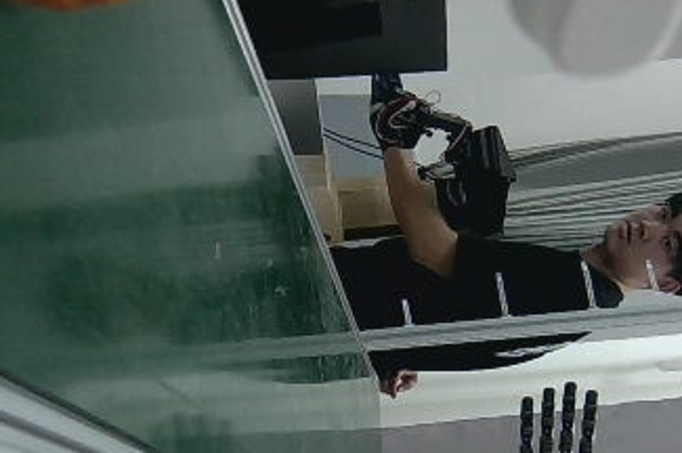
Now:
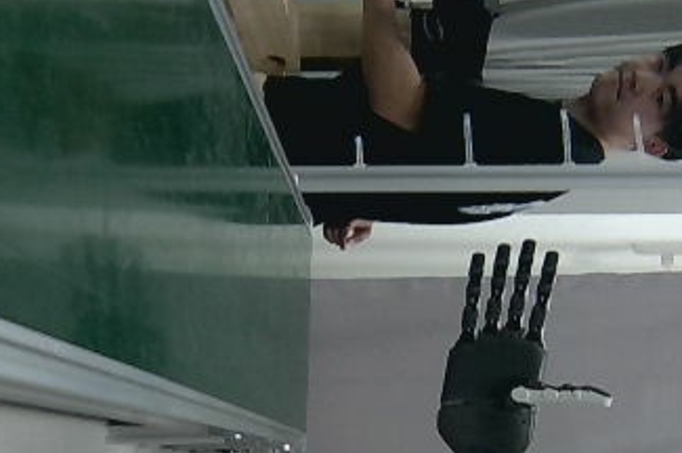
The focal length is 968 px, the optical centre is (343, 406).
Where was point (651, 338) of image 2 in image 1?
out of view
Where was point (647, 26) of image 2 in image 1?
[647, 169]
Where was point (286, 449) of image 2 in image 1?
out of view
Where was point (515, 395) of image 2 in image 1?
out of view
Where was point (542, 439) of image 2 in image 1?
out of view
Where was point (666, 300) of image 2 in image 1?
out of view
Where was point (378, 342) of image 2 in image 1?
out of view
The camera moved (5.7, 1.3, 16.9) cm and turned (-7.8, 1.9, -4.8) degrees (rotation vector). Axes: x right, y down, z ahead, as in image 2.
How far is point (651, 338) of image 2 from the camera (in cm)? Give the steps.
In image 1: out of view, so can't triangulate
Depth by eye ≈ 144.7 cm
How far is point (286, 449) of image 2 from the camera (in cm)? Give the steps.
In image 1: out of view, so can't triangulate
Depth by eye ≈ 114.4 cm
